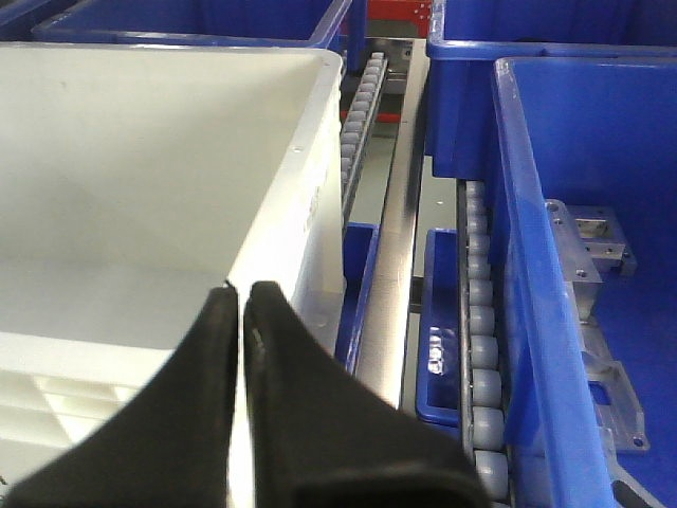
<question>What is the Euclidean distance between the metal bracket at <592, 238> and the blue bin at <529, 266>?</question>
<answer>0.245 m.</answer>
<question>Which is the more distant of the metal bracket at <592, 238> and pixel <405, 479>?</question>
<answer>The metal bracket at <592, 238>.</answer>
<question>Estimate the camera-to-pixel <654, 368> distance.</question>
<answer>0.391 m.</answer>
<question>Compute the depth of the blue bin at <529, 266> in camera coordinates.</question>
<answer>0.267 m.</answer>
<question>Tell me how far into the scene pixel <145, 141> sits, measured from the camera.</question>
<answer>0.417 m.</answer>
